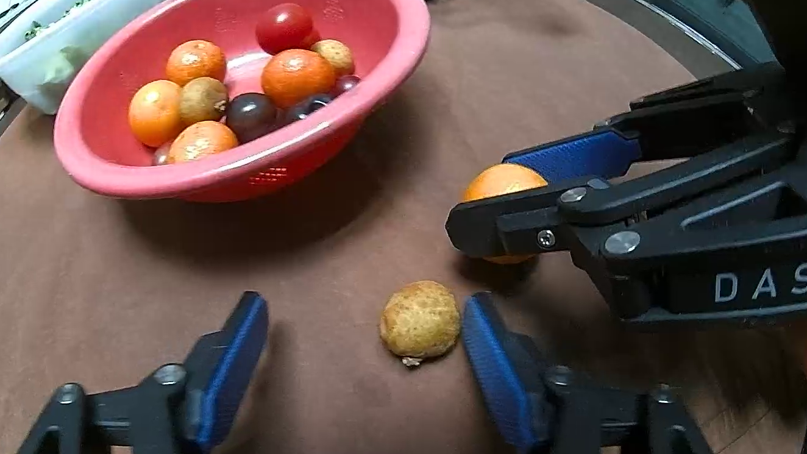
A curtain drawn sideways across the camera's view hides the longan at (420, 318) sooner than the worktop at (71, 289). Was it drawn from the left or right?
Right.
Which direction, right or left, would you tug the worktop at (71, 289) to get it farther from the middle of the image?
Left.
